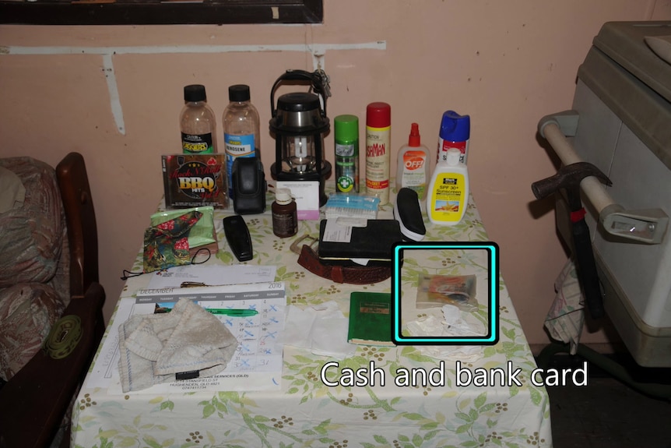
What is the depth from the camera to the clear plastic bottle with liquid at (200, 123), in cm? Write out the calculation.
Opposite edges: (195, 84), (199, 154)
Real size across the view ≈ 17.0 cm
Size in pixels = √((199 - 195)² + (154 - 84)²) = 70 px
Focal length ≈ 580 px
Distance = focal length × real size / size in pixels = 580 × 17.0 / 70 = 140.9 cm
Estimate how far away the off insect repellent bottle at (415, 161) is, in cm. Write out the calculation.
Opposite edges: (416, 123), (412, 189)
Real size across the view ≈ 15.4 cm
Size in pixels = √((416 - 412)² + (189 - 123)²) = 66 px
Distance = focal length × real size / size in pixels = 580 × 15.4 / 66 = 135.3 cm
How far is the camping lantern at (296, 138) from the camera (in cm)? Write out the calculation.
Opposite edges: (317, 69), (321, 207)
Real size across the view ≈ 31.1 cm
Size in pixels = √((321 - 317)² + (207 - 69)²) = 138 px
Distance = focal length × real size / size in pixels = 580 × 31.1 / 138 = 130.7 cm
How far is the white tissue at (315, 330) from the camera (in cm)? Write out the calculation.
Opposite edges: (285, 345), (355, 345)
Real size across the view ≈ 11.8 cm
Size in pixels = 355 - 285 = 70 px
Distance = focal length × real size / size in pixels = 580 × 11.8 / 70 = 97.8 cm
